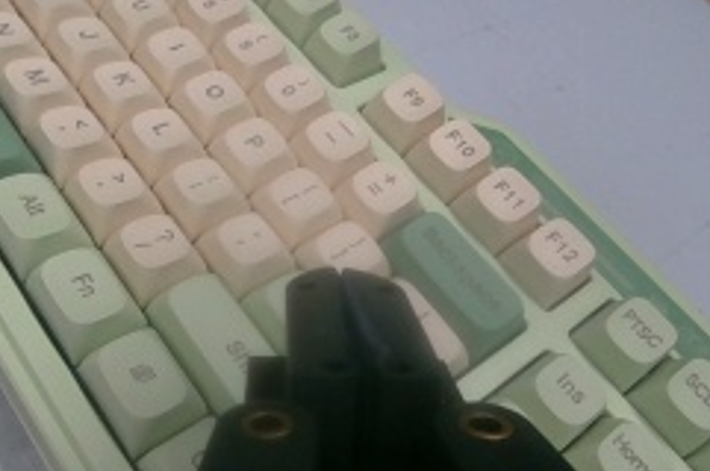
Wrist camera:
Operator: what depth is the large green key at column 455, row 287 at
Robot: approx. 14.8 cm
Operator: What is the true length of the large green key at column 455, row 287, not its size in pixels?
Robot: approx. 3.6 cm
